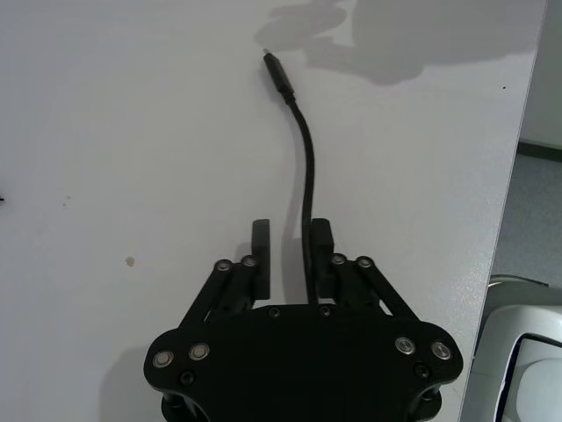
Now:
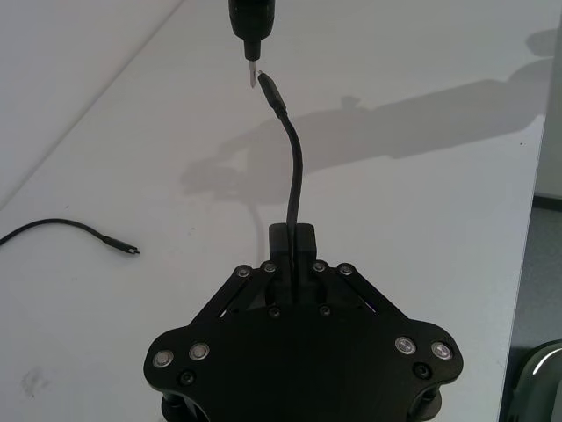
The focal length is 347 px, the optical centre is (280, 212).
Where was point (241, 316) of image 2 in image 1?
on the gripper
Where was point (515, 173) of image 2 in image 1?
[496, 120]
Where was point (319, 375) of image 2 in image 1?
on the gripper
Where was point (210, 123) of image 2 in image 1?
[107, 33]
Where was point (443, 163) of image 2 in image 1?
[409, 102]
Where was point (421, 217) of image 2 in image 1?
[378, 175]
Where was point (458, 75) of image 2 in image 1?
out of view
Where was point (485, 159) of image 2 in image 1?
[462, 99]
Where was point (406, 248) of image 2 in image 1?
[356, 217]
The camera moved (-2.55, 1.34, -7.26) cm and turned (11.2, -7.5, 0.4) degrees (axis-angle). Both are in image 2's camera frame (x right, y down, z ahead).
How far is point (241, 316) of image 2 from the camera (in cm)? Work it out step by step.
Same point in image 1: it moves with the camera, so can't triangulate
Estimated depth ≈ 11.7 cm
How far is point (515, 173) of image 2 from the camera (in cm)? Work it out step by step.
Same point in image 1: (496, 120)
Lens distortion: small
Without the rotation = (496, 120) rotated by (-11.2, 7.5, -0.4) degrees = (555, 183)
Parallax in x = 555 − 515 = 40 px
Pixels from centre = 555 − 280 = 275 px
Depth = (focal length × move right − pixels from centre × move ahead) ÷ parallax = (347 × (-2.55) − 275 × (-7.26)) ÷ 40 = (-884.85 − (-1996.5)) ÷ 40 = 1111.65 ÷ 40 = 27.8 cm
